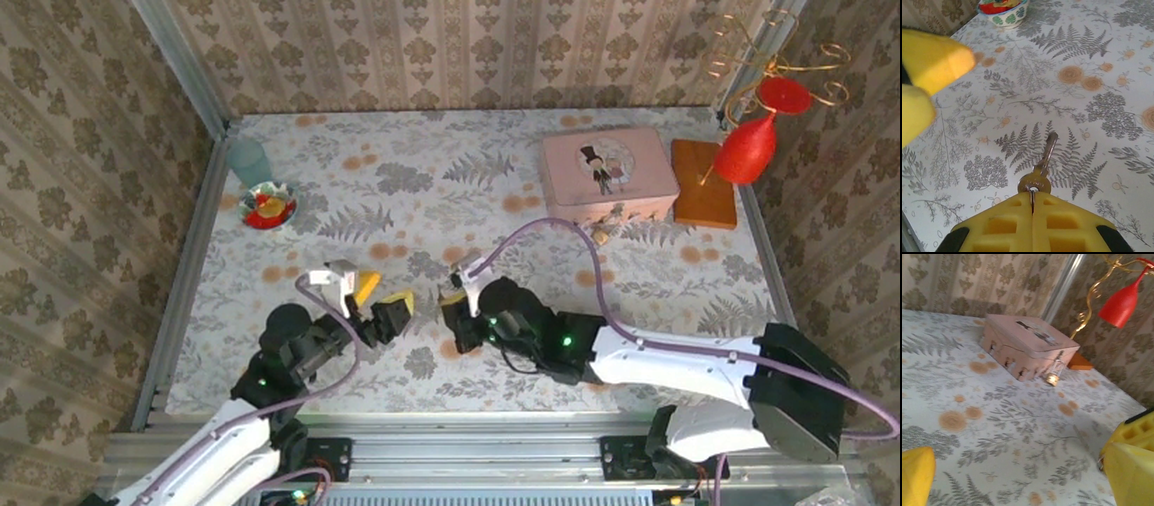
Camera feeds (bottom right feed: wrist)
Quick one: lateral offset from the jaws to the padlock located at (1053, 376), in cm? Leave out the unit. Positive means right.

9.5

In which lateral direction, left or right, does the pink tin located at (1024, 348) sit relative to the gripper?

right

Distance the end effector must still advance to draw level with the padlock located at (1053, 376), in cm? Leave out the unit.

40.9

Would the gripper still be short of the pink tin located at (1024, 348) after advancing 17 centimetres in the direction it points? Write 1 for yes and 0 for no.

1

